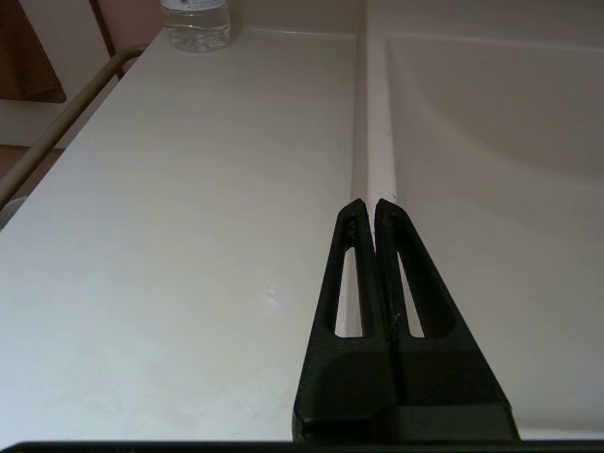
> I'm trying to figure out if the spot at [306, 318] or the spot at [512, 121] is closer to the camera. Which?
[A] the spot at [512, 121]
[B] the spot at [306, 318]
[B] the spot at [306, 318]
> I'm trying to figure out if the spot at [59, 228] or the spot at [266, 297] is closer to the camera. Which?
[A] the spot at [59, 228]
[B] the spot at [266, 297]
[B] the spot at [266, 297]
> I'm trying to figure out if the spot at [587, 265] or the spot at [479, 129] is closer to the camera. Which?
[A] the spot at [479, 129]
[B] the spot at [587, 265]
[B] the spot at [587, 265]
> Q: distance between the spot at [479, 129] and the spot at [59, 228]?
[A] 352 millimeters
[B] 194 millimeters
[A] 352 millimeters
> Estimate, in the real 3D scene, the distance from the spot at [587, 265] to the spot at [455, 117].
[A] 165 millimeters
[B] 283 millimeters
[A] 165 millimeters
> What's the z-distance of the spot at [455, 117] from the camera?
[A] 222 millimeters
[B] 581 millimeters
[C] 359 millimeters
[C] 359 millimeters
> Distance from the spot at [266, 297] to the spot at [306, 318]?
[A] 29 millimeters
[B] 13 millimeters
[A] 29 millimeters
